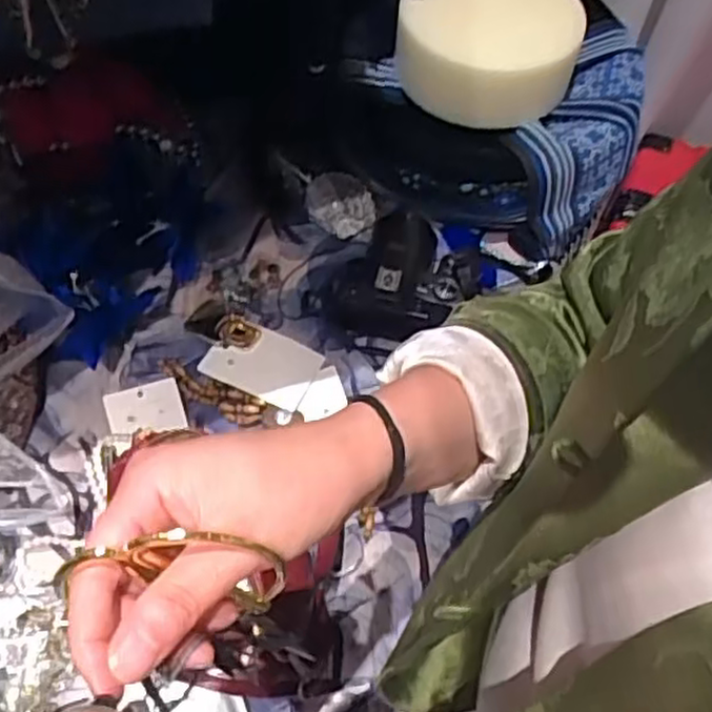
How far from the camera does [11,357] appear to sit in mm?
577

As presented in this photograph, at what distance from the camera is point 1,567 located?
0.61 meters

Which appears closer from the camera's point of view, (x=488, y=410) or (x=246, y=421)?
(x=488, y=410)

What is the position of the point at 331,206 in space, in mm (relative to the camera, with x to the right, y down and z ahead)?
(-24, -144, 756)

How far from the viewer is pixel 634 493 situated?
0.742 ft

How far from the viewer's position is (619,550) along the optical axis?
23.8cm

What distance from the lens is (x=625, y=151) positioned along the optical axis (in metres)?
0.71

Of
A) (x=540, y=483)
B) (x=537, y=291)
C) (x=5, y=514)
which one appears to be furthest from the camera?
(x=5, y=514)

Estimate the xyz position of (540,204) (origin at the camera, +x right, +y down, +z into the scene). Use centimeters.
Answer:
(16.7, -13.6, 70.8)

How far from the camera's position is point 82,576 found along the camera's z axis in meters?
0.25

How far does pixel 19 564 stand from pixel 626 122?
64.5 centimetres

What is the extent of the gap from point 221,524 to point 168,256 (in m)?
0.53

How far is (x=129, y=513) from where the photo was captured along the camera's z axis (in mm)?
259

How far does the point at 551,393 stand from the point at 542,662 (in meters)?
0.13

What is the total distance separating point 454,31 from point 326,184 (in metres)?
0.18

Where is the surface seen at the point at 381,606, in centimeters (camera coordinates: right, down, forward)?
(2.0, 19.9, 59.4)

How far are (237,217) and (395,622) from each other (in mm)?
414

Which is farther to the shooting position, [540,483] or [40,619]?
[40,619]

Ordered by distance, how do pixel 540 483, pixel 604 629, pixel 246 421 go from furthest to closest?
pixel 246 421
pixel 540 483
pixel 604 629

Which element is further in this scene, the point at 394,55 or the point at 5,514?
the point at 394,55

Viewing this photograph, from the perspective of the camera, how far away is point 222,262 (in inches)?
29.75

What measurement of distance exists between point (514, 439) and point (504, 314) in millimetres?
71

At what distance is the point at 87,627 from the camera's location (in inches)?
9.74
